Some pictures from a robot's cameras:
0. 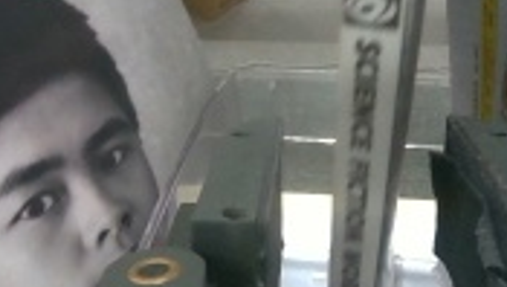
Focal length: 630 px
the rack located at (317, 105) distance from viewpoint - 12 inches
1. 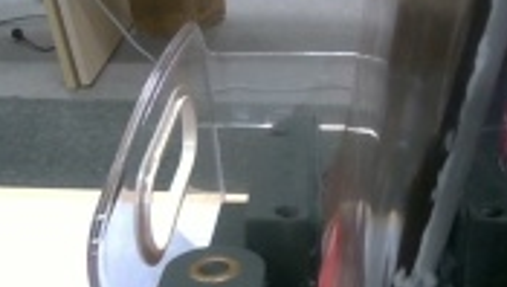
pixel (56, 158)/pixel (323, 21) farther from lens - Pixel (323, 21)
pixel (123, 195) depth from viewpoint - 8 inches
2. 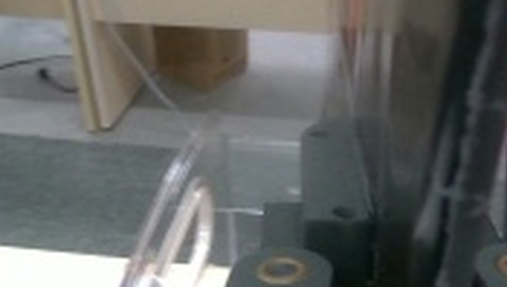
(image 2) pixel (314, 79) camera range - 78 inches
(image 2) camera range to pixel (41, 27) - 95 inches
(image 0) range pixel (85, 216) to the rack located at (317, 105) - 5 inches
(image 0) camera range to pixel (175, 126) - 11 inches
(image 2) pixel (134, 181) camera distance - 62 inches
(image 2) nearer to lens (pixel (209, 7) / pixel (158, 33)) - Pixel (209, 7)
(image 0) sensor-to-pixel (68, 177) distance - 9 inches
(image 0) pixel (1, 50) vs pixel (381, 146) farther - Pixel (1, 50)
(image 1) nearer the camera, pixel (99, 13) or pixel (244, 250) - Pixel (244, 250)
